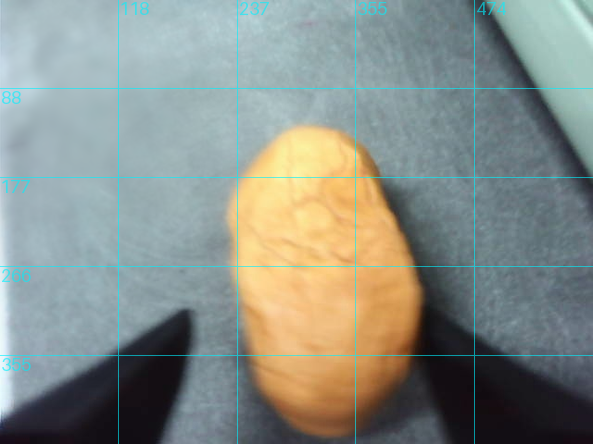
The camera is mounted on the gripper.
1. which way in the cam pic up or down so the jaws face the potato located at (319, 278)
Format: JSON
{"answer": "up"}
